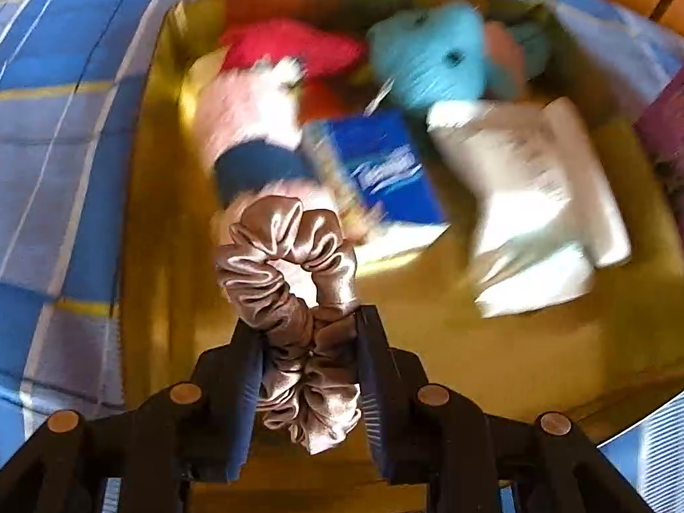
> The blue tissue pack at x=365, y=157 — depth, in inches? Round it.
about 8in
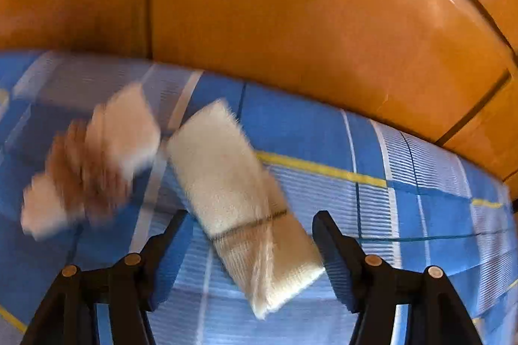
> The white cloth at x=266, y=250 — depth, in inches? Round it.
about 4in
